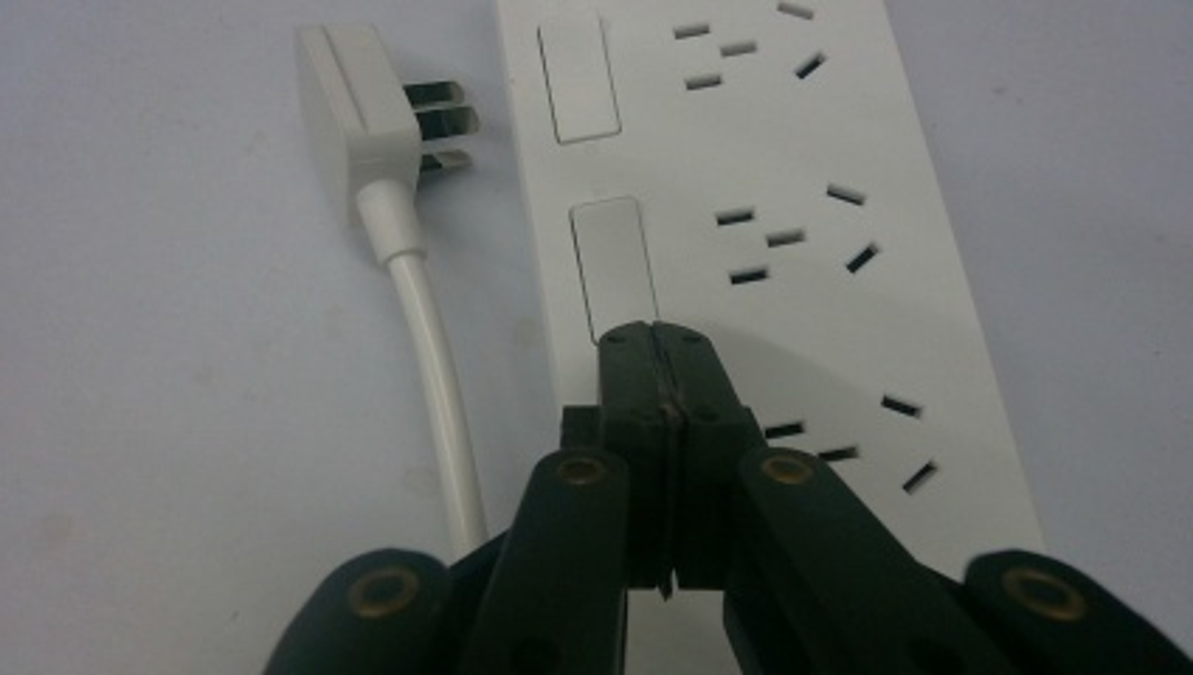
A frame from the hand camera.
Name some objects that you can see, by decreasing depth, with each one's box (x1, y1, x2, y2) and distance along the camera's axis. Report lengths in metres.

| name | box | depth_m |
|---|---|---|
| white power strip | [498, 0, 1041, 577] | 0.128 |
| white power plug | [295, 25, 487, 554] | 0.121 |

